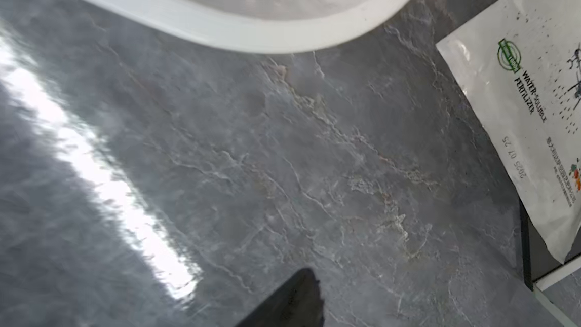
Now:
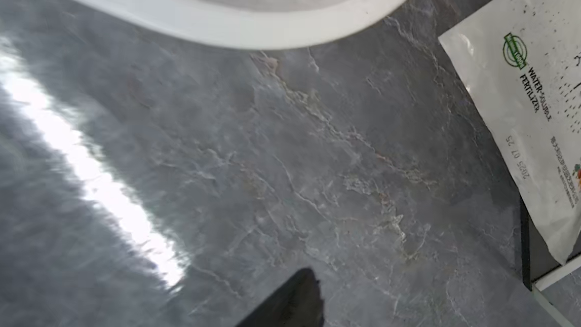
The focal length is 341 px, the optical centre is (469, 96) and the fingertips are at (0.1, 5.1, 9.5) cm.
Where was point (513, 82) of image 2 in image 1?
[508, 85]
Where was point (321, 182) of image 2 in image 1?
[327, 182]
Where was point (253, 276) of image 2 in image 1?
[264, 272]
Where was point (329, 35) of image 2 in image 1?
[332, 40]
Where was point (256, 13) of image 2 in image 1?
[266, 22]
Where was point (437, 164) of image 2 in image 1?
[437, 165]
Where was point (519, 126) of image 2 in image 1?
[515, 127]
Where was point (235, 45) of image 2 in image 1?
[245, 49]
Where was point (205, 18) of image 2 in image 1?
[221, 26]
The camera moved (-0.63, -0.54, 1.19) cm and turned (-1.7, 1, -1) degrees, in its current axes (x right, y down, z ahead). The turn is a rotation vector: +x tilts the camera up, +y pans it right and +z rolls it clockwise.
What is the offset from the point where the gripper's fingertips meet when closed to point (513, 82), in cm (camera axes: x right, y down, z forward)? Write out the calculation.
In image 1: (508, 85)
Lens distortion: small
Corrected for the turn = (508, 85) rotated by (1.7, -1, 1) degrees = (502, 76)
Disparity in x = 502 - 513 = -11 px
Pixels from centre = 502 - 469 = 33 px
Depth = (focal length * move right - pixels from centre * move ahead) / disparity = (341 * (-0.63) - 33 * 1.19) / (-11) = (-214.83 - 39.27) / (-11) = -254.1 / (-11) = 23.1 cm
Right of the camera = (x - centre x) * depth / focal length = (513 - 469) * 23.1 / 341 = 3.0 cm
Down from the camera = (y - centre y) * depth / focal length = (82 - 96) * 23.1 / 341 = -0.9 cm
Offset = (right, down, depth) - fingertips = (3.0, -0.9, 23.1) - (0.1, 5.1, 9.5) = (2.9, -6.0, 13.6) cm
If I closed now, would that point be between the fingertips? no
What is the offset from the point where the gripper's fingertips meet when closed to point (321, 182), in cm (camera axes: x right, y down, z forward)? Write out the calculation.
In image 1: (327, 182)
Lens distortion: small
Corrected for the turn = (327, 182) rotated by (1.7, -1, 1) degrees = (320, 169)
Disparity in y = 169 - 182 = -13 px
Pixels from centre = 169 - 96 = 73 px
Depth = (focal length * move down - pixels from centre * move ahead) / disparity = (341 * (-0.54) - 73 * 1.19) / (-13) = (-184.14 - 86.87) / (-13) = -271.01 / (-13) = 20.8 cm
Right of the camera: about -9.0 cm
Down from the camera: about 4.9 cm
Offset = (right, down, depth) - fingertips = (-9.0, 4.9, 20.8) - (0.1, 5.1, 9.5) = (-9.1, -0.2, 11.3) cm
If I closed now, would that point be between the fingertips? no
